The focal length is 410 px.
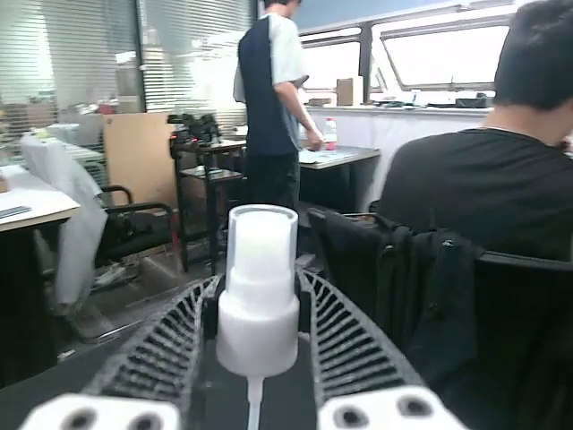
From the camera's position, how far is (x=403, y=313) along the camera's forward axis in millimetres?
630

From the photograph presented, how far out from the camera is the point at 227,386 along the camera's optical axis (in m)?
0.538

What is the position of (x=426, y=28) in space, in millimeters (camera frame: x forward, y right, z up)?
(2224, 790, 989)

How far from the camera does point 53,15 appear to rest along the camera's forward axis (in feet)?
7.578

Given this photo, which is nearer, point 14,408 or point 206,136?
point 14,408

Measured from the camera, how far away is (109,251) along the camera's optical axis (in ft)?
5.524

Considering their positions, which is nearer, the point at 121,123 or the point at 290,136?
the point at 290,136

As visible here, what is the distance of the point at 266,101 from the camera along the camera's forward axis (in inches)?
68.10

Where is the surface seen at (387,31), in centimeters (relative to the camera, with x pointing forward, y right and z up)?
(237.6, 61.5, 103.6)

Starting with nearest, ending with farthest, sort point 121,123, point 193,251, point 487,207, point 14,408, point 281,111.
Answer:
point 14,408, point 487,207, point 281,111, point 121,123, point 193,251

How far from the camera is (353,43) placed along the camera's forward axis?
2.544 metres

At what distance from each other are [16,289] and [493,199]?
1.358 m

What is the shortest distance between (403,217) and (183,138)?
1694 millimetres

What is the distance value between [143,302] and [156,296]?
67 mm

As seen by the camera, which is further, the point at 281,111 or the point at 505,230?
the point at 281,111

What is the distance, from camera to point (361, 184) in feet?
8.245

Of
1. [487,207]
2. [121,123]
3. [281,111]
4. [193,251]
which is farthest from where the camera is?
[193,251]

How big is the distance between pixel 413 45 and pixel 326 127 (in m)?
0.662

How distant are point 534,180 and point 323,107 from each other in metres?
2.145

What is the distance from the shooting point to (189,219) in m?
2.398

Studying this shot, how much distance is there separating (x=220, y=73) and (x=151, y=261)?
1473 mm

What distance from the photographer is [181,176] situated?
7.429ft

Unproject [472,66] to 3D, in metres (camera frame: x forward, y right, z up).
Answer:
(2.130, 0.994, 0.746)
